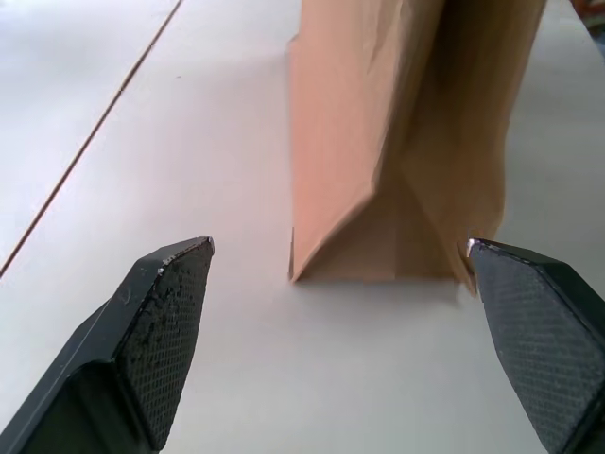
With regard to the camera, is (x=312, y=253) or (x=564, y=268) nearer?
(x=564, y=268)

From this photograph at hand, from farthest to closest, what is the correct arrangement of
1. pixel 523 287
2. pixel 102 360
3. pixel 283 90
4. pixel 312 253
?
pixel 283 90 → pixel 312 253 → pixel 523 287 → pixel 102 360

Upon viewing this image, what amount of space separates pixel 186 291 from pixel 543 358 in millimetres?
72

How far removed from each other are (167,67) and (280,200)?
144 mm

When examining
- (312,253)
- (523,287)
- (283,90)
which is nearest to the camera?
(523,287)

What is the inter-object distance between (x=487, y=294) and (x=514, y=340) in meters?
0.015

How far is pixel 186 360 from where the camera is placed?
7.9 centimetres

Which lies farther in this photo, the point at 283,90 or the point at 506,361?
the point at 283,90

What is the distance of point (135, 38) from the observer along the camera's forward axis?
11.26 inches

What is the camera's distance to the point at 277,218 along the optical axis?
7.84 inches

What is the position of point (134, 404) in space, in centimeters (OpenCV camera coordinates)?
(-2.7, 2.9, 6.1)

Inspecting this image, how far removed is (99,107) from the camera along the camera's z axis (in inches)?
9.61

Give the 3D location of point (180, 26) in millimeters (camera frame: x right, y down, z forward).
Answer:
(-98, -163, 296)

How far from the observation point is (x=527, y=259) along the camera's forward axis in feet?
0.251

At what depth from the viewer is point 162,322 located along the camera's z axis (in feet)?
0.223

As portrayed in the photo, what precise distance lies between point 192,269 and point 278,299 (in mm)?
94

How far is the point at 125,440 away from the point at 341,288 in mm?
130

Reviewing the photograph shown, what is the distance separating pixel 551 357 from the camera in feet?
0.220

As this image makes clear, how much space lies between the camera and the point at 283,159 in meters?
0.225

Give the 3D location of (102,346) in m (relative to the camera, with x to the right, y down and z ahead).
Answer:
(-0.031, 0.018, 0.057)

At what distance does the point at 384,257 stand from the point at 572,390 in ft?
0.345

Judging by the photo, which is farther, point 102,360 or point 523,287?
point 523,287

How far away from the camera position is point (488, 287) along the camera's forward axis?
9.0cm
